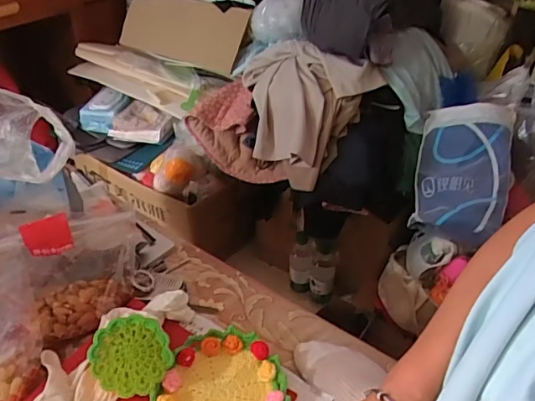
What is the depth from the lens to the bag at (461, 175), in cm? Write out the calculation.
Edges: (481, 102), (460, 246)
Physical span across the line of sight ≈ 29.0 cm
Apparent span = √((481 − 460)² + (246 − 102)²) = 146 px
Focal length ≈ 470 px
Distance from the camera = focal length × physical span ÷ apparent span = 470 × 29.0 ÷ 146 = 93.4 cm
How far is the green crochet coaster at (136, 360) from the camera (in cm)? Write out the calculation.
Edges: (87, 354), (174, 355)
Physical span across the line of sight ≈ 9.2 cm
Apparent span = √((174 − 87)² + (355 − 354)²) = 87 px
Distance from the camera = focal length × physical span ÷ apparent span = 470 × 9.2 ÷ 87 = 49.7 cm
